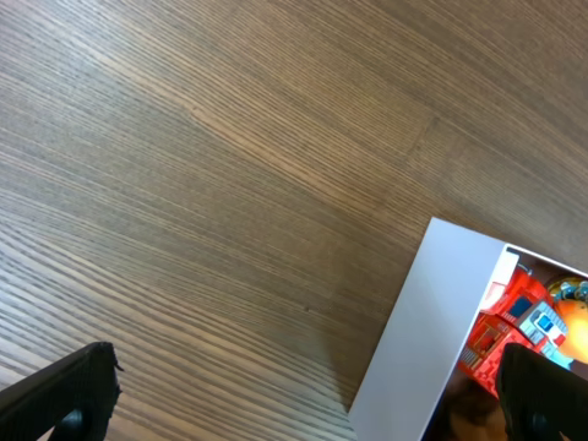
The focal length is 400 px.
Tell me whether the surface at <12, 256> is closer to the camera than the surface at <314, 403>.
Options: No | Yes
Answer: Yes
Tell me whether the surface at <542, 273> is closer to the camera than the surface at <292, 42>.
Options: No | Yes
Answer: No
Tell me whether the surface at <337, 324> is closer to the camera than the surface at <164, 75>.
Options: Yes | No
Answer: No
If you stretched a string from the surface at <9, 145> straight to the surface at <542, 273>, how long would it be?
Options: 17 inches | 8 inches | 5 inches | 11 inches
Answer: 17 inches
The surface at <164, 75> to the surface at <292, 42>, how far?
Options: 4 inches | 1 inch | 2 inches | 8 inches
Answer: 4 inches
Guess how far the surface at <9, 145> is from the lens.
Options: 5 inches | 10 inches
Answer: 10 inches
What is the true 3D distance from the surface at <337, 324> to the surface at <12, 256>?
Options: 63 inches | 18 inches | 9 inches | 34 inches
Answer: 9 inches
